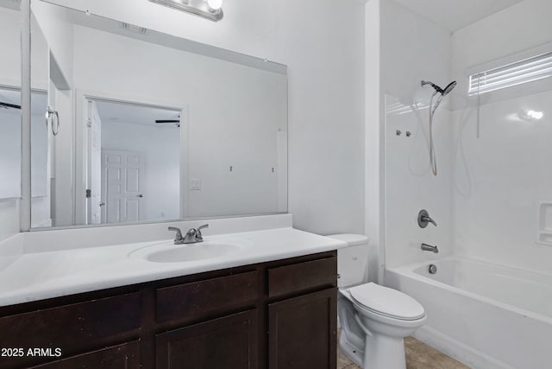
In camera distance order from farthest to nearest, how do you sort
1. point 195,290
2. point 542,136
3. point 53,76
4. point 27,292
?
point 542,136 → point 53,76 → point 195,290 → point 27,292

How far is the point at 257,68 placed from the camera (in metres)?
1.71

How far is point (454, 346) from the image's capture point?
1.76 metres

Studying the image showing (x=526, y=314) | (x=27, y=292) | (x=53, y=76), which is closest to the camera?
(x=27, y=292)

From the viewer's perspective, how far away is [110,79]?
132 cm

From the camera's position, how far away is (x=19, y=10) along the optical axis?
1126mm

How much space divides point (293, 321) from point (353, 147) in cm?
145

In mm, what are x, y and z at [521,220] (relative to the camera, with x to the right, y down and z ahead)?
(2023, 299, 2172)

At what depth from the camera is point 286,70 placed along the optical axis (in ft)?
5.93

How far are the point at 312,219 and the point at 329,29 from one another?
144cm

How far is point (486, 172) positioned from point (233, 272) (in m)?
2.52

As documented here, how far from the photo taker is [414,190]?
232 centimetres

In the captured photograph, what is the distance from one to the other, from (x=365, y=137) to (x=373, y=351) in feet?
5.07

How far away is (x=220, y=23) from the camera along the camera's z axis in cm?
157

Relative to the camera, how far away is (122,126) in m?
1.39

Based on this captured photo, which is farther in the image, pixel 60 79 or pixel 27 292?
pixel 60 79

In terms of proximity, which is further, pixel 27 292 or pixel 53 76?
pixel 53 76

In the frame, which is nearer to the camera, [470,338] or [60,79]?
[60,79]

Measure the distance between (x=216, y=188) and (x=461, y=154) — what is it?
239 cm

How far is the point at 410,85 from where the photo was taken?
2.33m

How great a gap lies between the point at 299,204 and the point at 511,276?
73.1 inches

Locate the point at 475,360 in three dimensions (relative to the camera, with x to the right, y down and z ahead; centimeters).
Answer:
(126, 111, 166)

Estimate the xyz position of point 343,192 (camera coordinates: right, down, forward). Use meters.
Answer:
(0.54, 0.06, 2.10)
